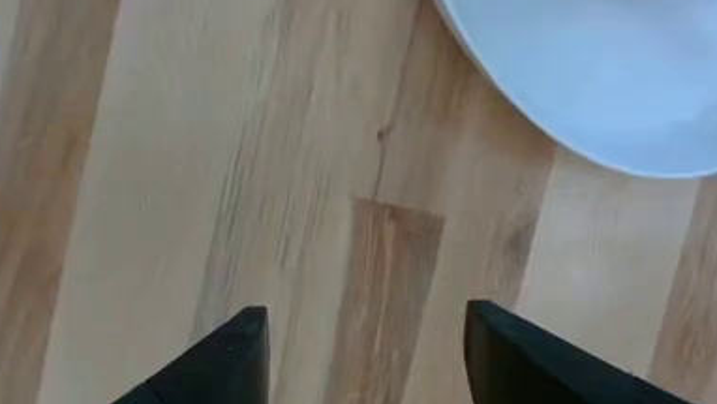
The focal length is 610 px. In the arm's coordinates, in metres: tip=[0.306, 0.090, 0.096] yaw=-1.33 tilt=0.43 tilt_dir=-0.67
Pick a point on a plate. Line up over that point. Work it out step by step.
Plate: at (671, 70)
Going straight down, the gripper lands at: (237, 256)
Offset right in the picture ≈ 0.190 m
Offset up in the picture ≈ 0.072 m
Picture right, in the arm's axes = (cos(yaw), sin(yaw)) = (cos(-1.33), sin(-1.33)) = (0.238, -0.971)
Picture up, in the arm's axes = (-sin(yaw), cos(yaw)) = (0.971, 0.238)
Move = offset right · picture right + offset up · picture up = 0.190 · (0.238, -0.971) + 0.072 · (0.971, 0.238) = (0.115, -0.167) m
Target = tip + move = (0.306, 0.090) + (0.115, -0.167) = (0.421, -0.077) m
Distance to move = √(0.115² + (-0.167)²) = 0.203 m
Lined up already (within 0.02 m)? 0.203 ≥ 0.02, so no
